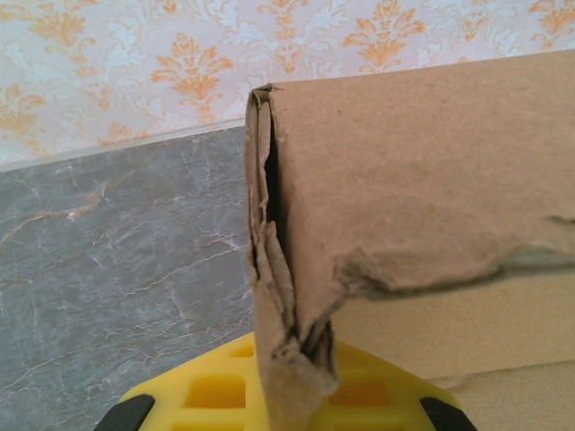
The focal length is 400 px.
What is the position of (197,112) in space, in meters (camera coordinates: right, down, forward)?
(-0.073, -0.083, 0.318)

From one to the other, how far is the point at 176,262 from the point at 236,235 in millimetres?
40

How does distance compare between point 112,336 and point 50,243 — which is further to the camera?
point 50,243

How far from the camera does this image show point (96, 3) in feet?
0.779

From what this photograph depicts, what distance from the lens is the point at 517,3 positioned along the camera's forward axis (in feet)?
0.946

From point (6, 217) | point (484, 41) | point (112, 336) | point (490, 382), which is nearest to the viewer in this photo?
point (490, 382)

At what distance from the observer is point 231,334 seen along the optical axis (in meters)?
0.214

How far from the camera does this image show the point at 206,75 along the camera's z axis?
0.956 feet

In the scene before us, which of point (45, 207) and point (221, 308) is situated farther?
point (45, 207)

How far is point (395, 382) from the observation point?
69 millimetres

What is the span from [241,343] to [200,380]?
0.015m

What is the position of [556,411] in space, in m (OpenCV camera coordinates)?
(0.120, 0.088, 0.181)

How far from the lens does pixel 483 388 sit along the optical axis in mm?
186

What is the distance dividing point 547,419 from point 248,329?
144 millimetres

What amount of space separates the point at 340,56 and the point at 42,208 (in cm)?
24.2

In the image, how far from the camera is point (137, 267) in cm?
24.2

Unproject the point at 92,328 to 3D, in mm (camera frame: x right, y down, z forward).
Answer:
(-110, 64, 223)

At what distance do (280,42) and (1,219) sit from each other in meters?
0.232

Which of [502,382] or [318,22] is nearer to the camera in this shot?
[502,382]

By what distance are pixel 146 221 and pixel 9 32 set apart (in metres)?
0.145

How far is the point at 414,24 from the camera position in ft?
0.943

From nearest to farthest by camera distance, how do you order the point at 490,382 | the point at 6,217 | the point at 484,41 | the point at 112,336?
the point at 490,382
the point at 112,336
the point at 6,217
the point at 484,41

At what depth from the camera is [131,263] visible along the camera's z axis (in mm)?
243
